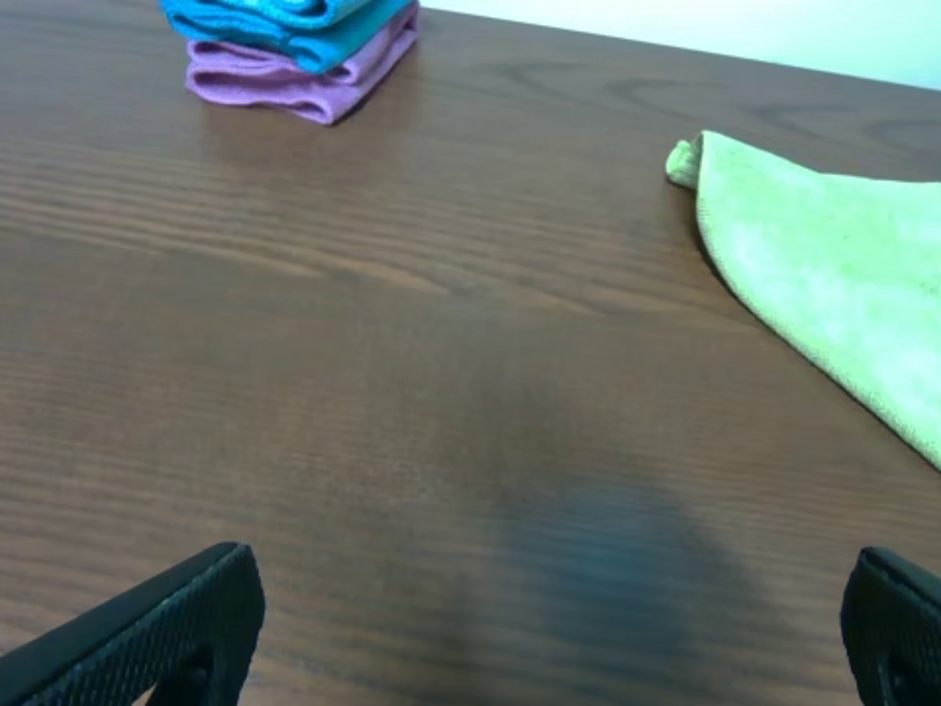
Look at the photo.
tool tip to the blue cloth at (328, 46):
37.9 centimeters
